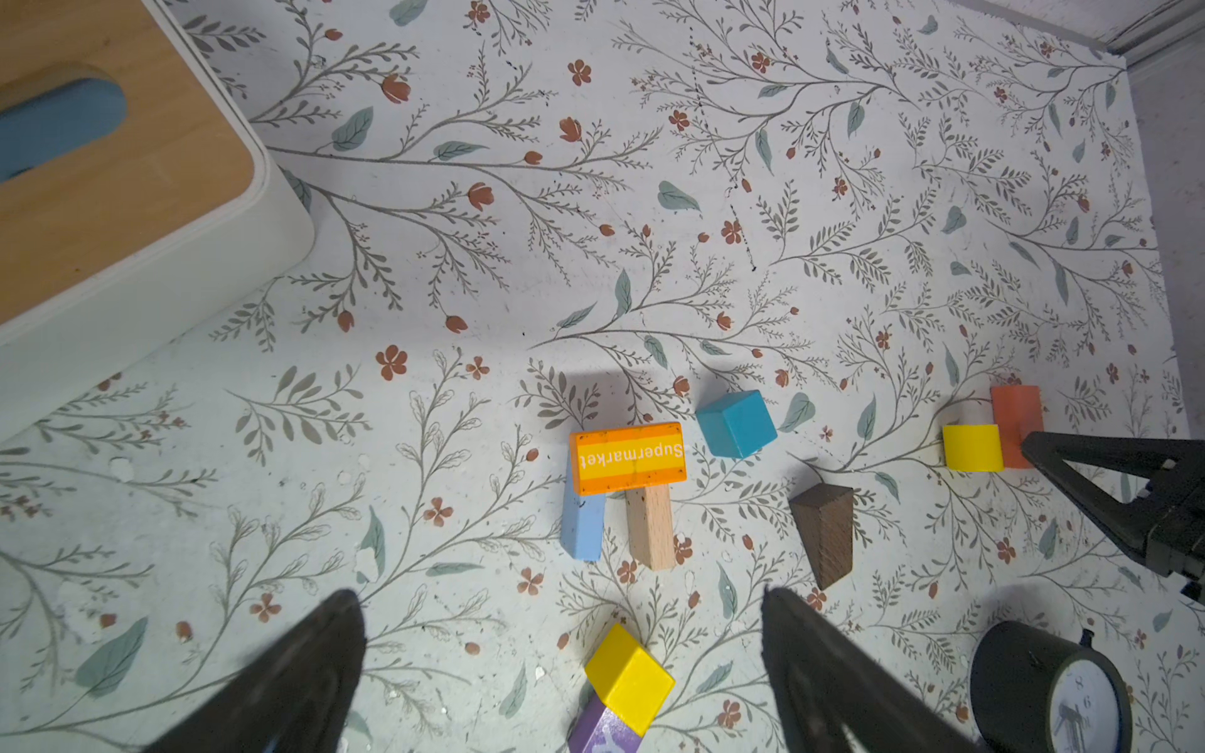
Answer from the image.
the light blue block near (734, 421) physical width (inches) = 1.6
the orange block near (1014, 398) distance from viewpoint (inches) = 12.8
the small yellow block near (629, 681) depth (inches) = 8.4
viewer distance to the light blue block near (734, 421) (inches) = 9.7
